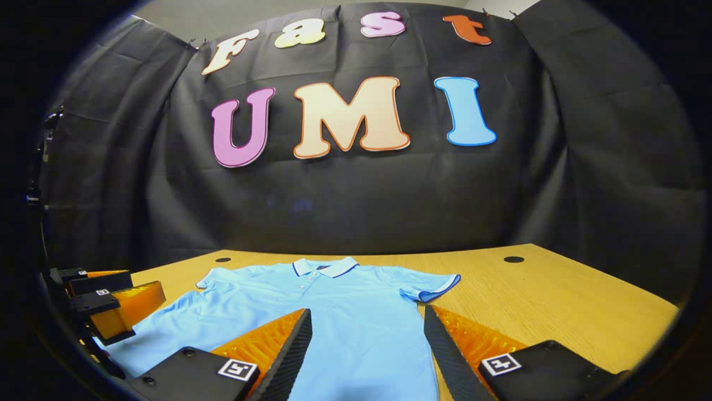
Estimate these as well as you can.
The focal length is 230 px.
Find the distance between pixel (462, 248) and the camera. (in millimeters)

Approximately 641 mm.

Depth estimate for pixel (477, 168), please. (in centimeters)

Looks like 61.6 cm.

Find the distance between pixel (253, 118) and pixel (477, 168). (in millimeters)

Somewhere around 762 mm.

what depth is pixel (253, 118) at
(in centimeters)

That's 69.3 cm.

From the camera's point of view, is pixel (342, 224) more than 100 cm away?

no

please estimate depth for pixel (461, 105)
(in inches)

24.5 in, roughly.

